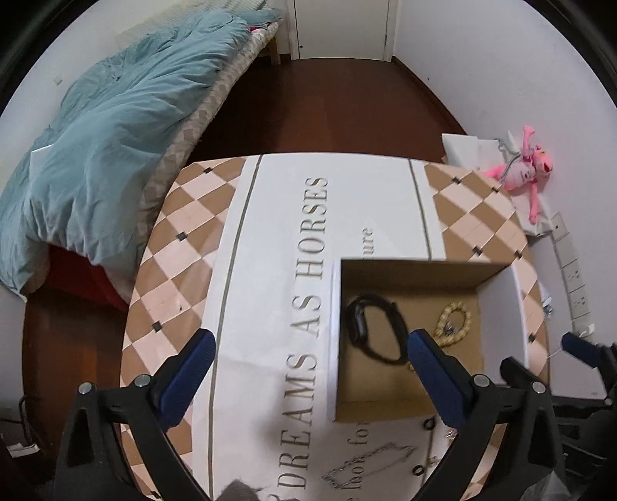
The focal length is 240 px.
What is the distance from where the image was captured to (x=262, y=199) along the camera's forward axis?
29.2 cm

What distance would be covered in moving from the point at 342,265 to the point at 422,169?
23.2 cm

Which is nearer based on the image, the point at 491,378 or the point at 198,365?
the point at 198,365

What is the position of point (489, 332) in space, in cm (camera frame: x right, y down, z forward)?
(19.0, 7.4, 18.9)

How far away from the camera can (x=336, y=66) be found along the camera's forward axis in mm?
1454

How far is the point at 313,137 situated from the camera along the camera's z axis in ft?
3.315

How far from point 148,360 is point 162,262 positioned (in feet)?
0.408

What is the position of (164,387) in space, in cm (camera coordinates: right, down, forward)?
(-5.0, 4.3, 6.2)

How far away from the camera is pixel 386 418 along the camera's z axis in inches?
5.05

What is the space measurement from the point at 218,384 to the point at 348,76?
193.3 cm

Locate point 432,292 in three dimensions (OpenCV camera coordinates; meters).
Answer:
(0.130, 0.032, 0.229)

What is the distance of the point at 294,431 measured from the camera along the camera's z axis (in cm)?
18.1

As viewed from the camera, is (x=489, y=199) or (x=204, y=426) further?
(x=489, y=199)

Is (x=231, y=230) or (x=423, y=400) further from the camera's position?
(x=231, y=230)

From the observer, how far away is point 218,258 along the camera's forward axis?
0.851 ft

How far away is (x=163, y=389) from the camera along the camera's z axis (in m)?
0.061

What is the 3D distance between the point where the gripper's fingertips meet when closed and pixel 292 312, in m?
0.103

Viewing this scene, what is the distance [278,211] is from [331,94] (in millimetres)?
1361

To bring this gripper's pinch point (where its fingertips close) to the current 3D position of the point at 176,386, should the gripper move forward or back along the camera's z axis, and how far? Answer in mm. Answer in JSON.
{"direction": "back", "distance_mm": 63}

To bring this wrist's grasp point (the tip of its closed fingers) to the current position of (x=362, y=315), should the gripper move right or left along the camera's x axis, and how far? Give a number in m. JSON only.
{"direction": "right", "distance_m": 0.044}

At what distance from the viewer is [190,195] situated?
0.304 m

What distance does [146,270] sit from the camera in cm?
25.7

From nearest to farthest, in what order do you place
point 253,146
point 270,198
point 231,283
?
1. point 231,283
2. point 270,198
3. point 253,146

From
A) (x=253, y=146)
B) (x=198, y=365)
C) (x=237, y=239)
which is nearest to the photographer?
(x=198, y=365)

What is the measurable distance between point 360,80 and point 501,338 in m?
1.794

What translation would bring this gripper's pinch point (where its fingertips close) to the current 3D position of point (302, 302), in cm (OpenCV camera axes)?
(-0.8, 0.6, 10.4)

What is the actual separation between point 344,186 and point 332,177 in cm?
2.1
